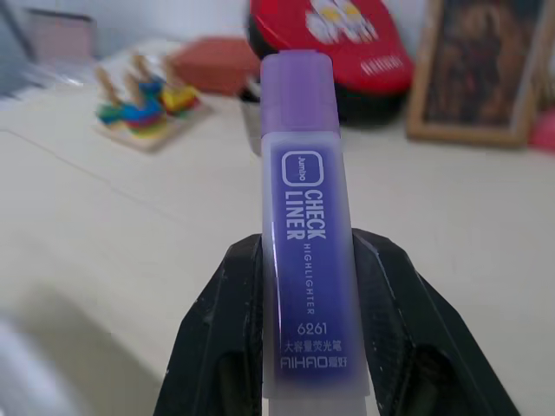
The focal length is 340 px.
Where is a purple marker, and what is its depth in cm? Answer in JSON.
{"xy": [315, 361], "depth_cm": 7.8}
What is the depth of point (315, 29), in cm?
39.6
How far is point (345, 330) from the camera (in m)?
0.080
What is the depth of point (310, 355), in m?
0.079
